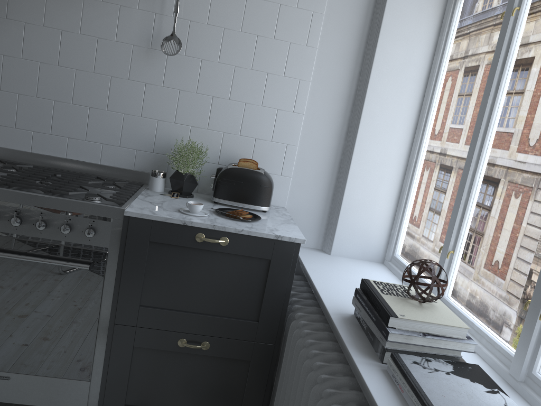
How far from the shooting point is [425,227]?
222 cm

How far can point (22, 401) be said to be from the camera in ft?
6.32

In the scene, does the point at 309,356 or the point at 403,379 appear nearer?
the point at 403,379

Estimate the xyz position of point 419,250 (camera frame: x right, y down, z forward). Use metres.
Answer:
(0.71, 0.23, 2.23)

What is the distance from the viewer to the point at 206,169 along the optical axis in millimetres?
2429

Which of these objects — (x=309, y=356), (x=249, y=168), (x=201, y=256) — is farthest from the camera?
(x=249, y=168)

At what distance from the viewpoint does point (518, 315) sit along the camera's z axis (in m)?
1.50

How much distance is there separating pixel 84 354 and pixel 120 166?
93 cm

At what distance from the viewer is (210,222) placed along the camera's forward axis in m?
1.87

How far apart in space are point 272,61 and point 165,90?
0.56 meters

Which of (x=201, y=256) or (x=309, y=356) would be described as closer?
(x=309, y=356)

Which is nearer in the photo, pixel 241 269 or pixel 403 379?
pixel 403 379

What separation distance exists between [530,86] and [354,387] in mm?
1184

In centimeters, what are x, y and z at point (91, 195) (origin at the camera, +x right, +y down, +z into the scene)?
(-74, -3, 194)

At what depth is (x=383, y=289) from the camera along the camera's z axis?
1639 mm

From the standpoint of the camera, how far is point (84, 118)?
232 centimetres

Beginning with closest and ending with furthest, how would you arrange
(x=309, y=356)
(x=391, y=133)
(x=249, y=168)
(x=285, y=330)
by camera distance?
(x=309, y=356) < (x=285, y=330) < (x=249, y=168) < (x=391, y=133)

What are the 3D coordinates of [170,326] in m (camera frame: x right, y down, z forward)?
(-0.41, 0.51, 1.93)

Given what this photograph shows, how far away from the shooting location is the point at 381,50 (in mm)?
2313

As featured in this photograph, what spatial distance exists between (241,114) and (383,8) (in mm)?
863

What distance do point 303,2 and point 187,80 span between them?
0.69 m

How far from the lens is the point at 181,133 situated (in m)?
2.38

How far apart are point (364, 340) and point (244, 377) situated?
701 millimetres
